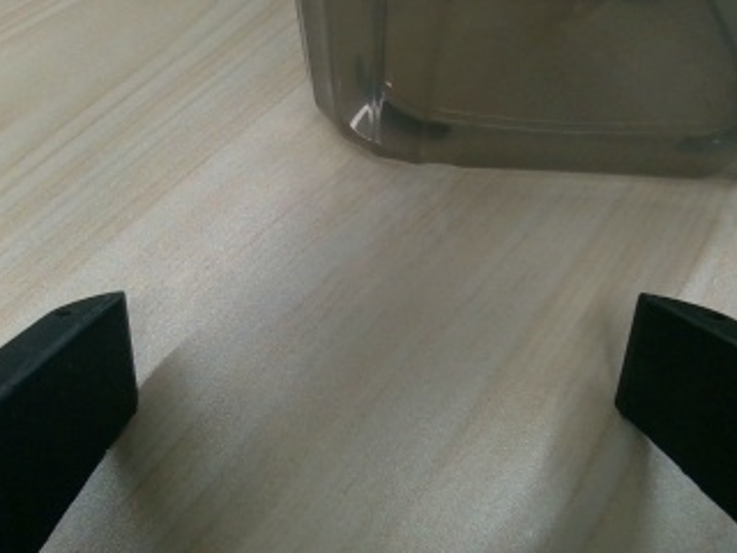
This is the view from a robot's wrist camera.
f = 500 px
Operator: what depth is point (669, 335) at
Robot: About 79 millimetres.
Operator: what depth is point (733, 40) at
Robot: About 157 millimetres.
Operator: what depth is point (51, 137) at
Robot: About 124 millimetres.
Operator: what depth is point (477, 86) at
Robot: About 142 millimetres.
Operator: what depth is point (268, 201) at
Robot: About 120 millimetres.
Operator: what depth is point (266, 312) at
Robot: About 108 millimetres.
